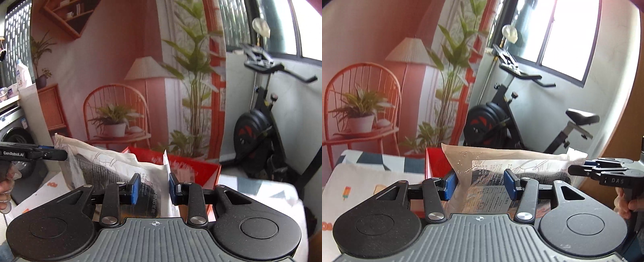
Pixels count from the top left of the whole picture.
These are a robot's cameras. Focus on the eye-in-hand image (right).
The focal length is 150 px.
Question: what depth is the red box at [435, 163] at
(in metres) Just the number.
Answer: 0.432

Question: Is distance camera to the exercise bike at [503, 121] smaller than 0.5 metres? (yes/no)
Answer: No

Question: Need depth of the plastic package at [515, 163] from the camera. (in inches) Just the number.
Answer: 6.8

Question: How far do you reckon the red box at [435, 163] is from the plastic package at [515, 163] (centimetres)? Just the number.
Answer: 31.7

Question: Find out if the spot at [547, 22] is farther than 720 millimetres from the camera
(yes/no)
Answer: Yes

